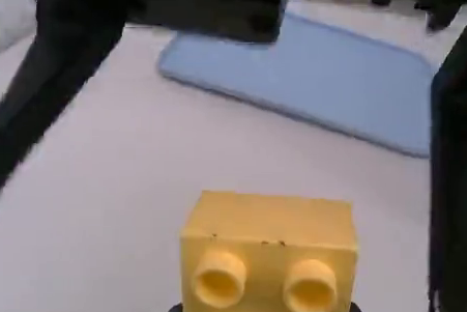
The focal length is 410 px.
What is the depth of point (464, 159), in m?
0.088
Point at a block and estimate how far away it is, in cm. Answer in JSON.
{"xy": [269, 285], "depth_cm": 7.7}
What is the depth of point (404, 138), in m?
0.500
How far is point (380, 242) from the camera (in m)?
0.401
